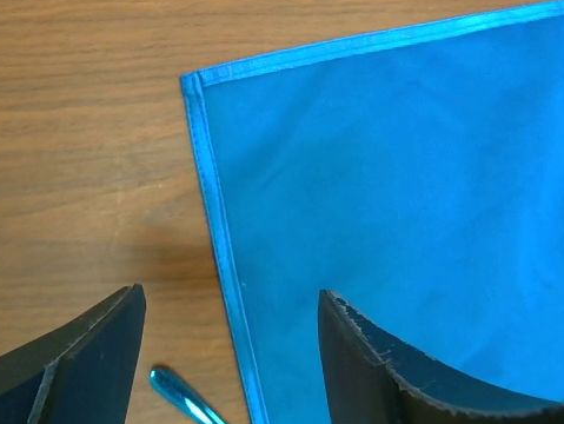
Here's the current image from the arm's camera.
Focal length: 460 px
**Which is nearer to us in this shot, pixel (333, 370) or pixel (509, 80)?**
pixel (333, 370)

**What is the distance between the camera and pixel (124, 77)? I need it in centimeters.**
20.8 centimeters

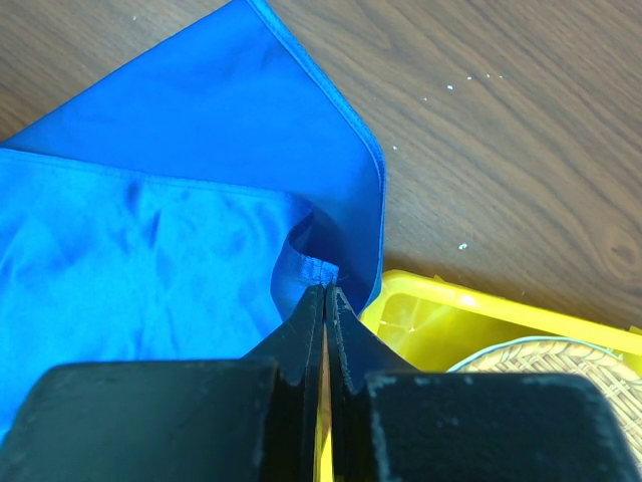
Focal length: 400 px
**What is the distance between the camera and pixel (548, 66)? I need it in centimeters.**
26.7 centimeters

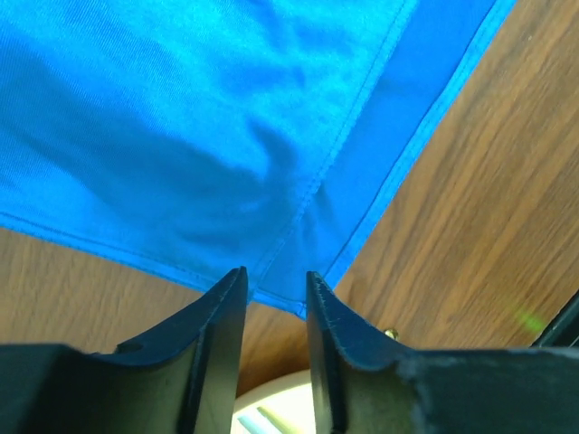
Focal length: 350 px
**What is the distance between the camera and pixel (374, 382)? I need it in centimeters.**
4.0 centimeters

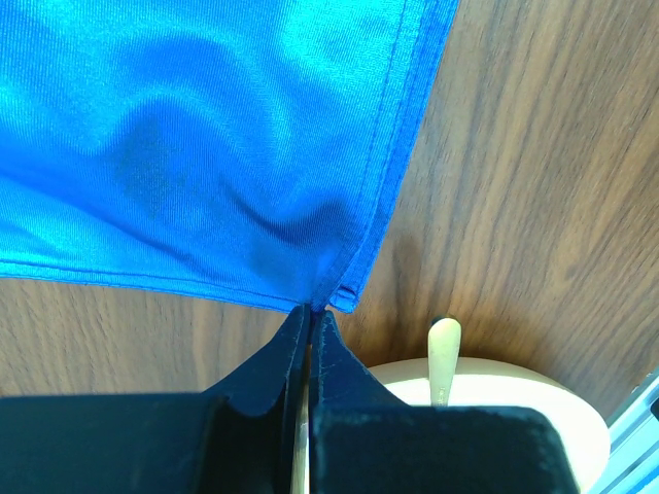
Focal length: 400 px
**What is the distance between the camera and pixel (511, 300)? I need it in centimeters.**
17.8 centimeters

